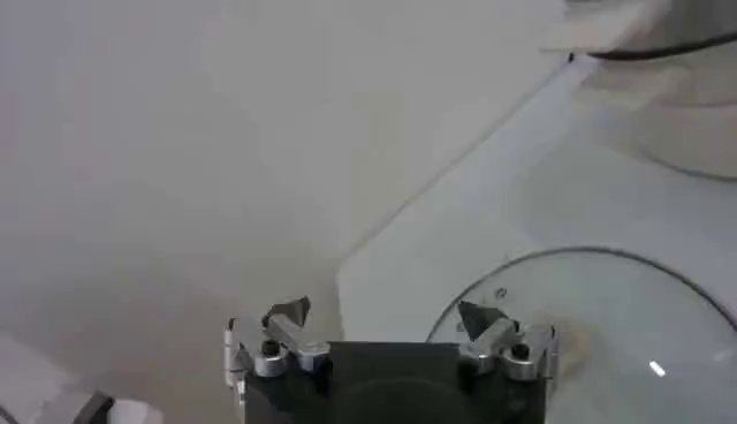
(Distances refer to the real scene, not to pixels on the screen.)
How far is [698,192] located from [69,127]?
2.603 feet

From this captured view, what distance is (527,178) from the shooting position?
1.705 feet

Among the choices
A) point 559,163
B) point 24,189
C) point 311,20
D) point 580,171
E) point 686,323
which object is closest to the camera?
point 686,323

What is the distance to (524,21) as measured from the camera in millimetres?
600

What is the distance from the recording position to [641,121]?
1.156 feet

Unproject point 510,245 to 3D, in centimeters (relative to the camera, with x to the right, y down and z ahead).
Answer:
(17.5, 4.0, 45.8)

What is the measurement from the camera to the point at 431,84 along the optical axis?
0.622m

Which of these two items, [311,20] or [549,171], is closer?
[549,171]

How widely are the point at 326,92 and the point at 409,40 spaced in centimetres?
15.2

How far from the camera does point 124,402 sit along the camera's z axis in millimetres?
383

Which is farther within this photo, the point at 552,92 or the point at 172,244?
the point at 172,244

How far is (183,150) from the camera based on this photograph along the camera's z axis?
613 mm

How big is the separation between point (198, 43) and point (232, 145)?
156 mm

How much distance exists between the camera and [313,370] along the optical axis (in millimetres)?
123

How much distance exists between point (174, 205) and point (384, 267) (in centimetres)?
37.4

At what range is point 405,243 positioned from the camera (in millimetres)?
624

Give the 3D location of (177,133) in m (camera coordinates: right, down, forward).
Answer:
(-0.298, -0.126, 0.599)

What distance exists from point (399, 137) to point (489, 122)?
16.3 centimetres

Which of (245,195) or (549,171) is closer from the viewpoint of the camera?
(549,171)

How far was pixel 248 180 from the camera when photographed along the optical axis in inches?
25.58

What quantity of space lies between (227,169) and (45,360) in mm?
556

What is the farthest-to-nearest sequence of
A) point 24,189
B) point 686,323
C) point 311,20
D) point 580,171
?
point 24,189 > point 311,20 > point 580,171 > point 686,323

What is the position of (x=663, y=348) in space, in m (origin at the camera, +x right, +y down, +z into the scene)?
(0.219, 0.100, 0.277)
